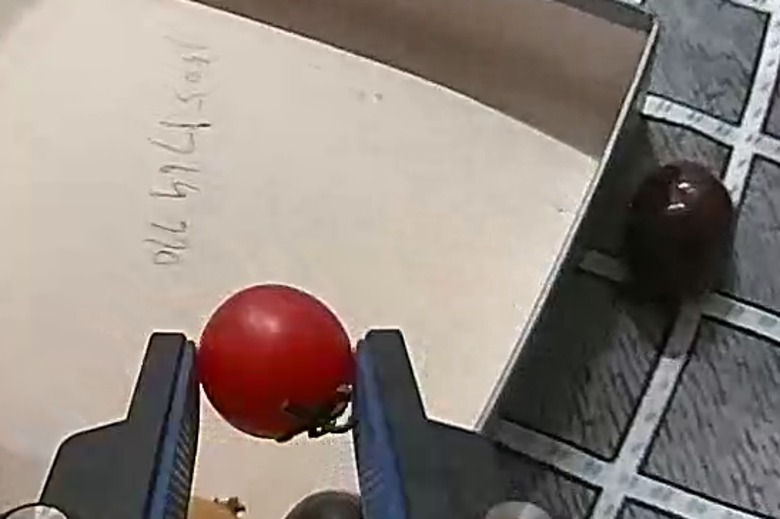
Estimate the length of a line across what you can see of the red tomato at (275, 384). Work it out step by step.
Actual span ~ 2.2 cm
Edge pixels: (275, 284), (275, 442)
Apparent span = 442 - 284 = 158 px
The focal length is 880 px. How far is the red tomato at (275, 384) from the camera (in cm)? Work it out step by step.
Depth = focal length * actual span / apparent span = 880 * 2.2 / 158 = 12.3 cm
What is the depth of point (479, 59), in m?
0.202
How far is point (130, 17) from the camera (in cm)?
24.3
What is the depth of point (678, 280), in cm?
16.3
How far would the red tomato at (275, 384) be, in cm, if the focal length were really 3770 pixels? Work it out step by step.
Depth = focal length * actual span / apparent span = 3770 * 2.2 / 158 = 52.5 cm
